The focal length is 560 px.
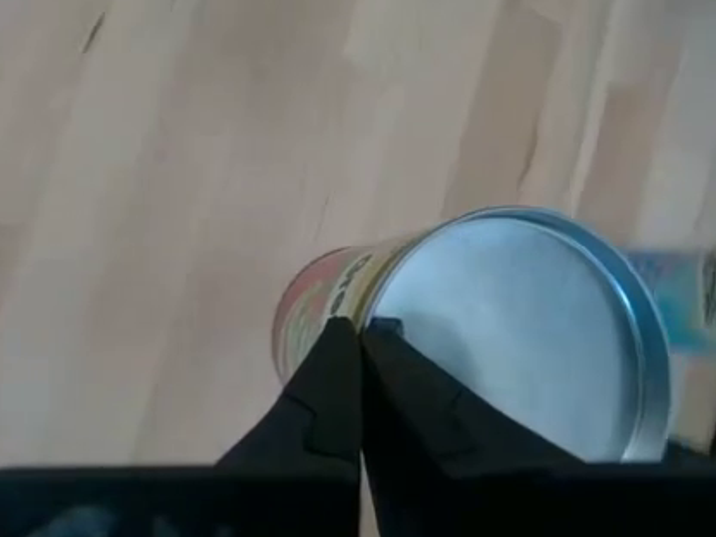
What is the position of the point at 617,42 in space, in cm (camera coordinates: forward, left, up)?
(41.0, -18.3, 16.1)

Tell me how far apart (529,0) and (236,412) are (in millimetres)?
337

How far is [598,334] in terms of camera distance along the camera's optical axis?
0.143 m

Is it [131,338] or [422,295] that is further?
[131,338]

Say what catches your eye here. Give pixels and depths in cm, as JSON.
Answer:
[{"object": "can", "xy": [505, 346], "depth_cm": 13.6}]

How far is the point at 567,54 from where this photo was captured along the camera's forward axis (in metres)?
0.399

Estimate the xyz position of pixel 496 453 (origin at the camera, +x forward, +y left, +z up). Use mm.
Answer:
(60, -14, -19)

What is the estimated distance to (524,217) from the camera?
0.134m

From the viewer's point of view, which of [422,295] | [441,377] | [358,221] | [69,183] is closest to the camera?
[441,377]

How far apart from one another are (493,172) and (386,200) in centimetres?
7.8

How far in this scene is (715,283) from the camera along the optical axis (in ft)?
1.065

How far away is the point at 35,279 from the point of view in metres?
0.299

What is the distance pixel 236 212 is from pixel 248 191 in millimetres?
15

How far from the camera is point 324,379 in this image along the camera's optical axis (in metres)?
0.075

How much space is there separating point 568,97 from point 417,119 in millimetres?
114

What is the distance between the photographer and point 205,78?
0.328 m

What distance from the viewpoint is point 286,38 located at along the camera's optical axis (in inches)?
13.49
